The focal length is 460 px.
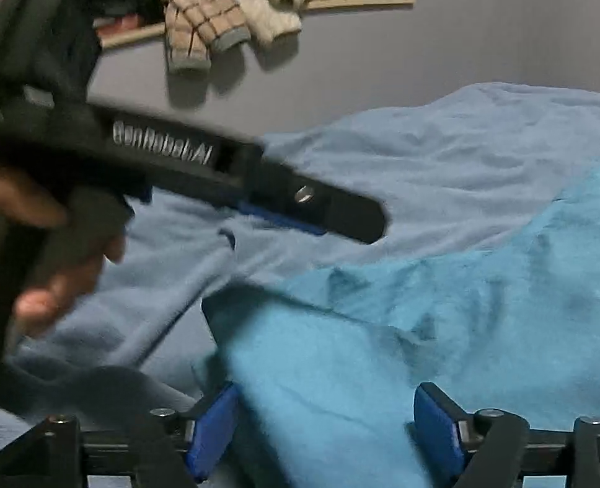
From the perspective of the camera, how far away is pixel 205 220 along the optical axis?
2.058 feet

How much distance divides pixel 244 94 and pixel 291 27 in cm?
33.0

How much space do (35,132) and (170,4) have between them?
5.556ft

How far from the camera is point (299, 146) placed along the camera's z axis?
808mm

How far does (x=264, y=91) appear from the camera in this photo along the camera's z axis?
1.848 m

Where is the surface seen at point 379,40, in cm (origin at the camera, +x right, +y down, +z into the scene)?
(34.3, -92.3, 194.4)

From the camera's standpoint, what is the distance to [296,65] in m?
1.860

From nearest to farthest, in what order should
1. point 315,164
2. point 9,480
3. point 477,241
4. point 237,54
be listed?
point 9,480, point 477,241, point 315,164, point 237,54

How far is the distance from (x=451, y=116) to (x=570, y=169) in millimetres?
408

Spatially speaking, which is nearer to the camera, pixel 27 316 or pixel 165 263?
pixel 27 316

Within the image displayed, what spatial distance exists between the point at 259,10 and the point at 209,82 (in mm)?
345

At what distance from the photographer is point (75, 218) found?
18.1 cm

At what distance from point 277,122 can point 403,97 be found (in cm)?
61.7

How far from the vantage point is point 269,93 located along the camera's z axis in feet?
6.105

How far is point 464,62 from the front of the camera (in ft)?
6.950

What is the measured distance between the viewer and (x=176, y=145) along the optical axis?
159 mm

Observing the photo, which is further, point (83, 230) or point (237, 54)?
point (237, 54)

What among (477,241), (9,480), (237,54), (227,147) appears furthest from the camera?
(237,54)

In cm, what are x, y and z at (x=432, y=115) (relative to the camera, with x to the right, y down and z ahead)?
(28.9, -28.8, 97.4)

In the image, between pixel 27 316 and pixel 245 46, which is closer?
pixel 27 316

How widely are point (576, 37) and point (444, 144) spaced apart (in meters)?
1.647

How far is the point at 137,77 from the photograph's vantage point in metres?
1.639

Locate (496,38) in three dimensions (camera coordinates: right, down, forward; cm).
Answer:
(100.8, -110.3, 213.1)
